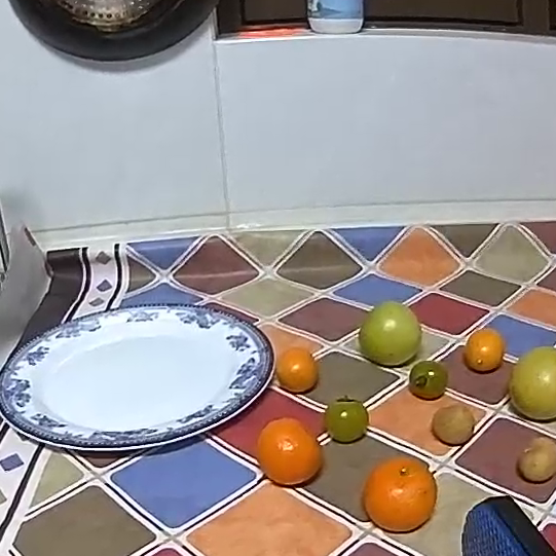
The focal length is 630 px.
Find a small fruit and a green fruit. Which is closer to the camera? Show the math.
Small fruit: pixel (544, 376), depth ≈ 38.2 cm
Green fruit: pixel (390, 334), depth ≈ 46.7 cm
Compare the depths: 38.2 < 46.7
Closer: small fruit
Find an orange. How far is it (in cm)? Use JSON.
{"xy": [401, 492], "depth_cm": 31.8}
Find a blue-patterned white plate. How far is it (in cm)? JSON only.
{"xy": [144, 376], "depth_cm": 50.4}
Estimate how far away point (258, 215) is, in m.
0.681
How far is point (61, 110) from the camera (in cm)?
63.4
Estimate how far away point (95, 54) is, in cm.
59.5
